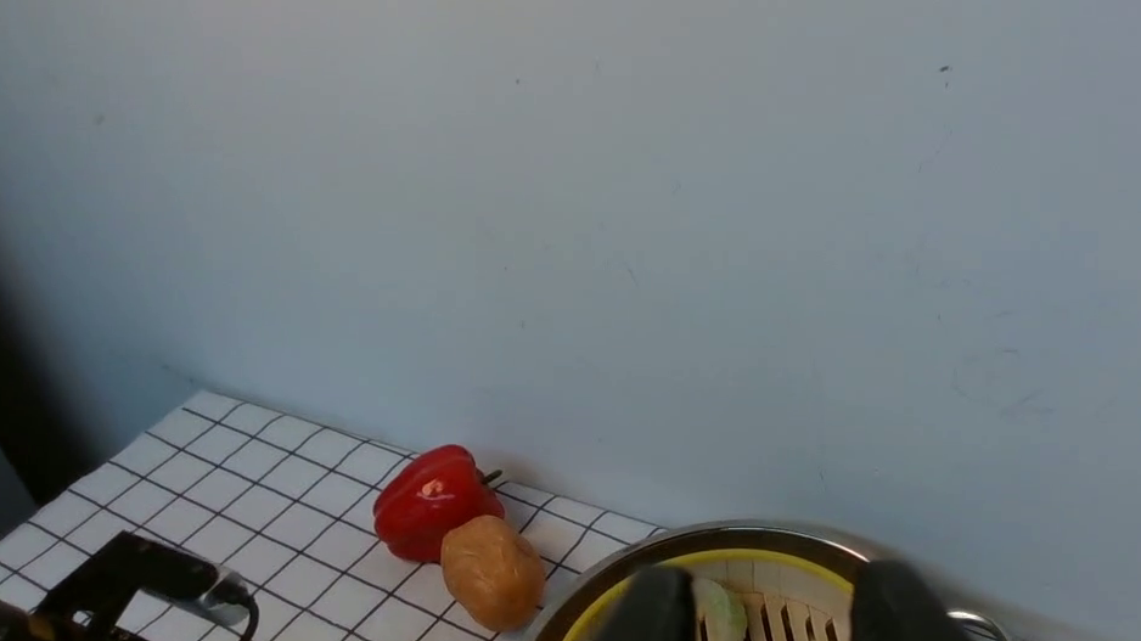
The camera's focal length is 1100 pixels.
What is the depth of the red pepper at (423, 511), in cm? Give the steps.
Real size ~ 8.5 cm
Endpoints: (382, 539), (480, 474)
Apparent size = sqrt((480 - 382)**2 + (539 - 474)**2) = 118 px
Depth = focal length * real size / apparent size = 1100 * 8.5 / 118 = 79.2 cm
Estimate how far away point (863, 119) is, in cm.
57.9
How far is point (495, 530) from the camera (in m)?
0.794
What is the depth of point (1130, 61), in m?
0.502
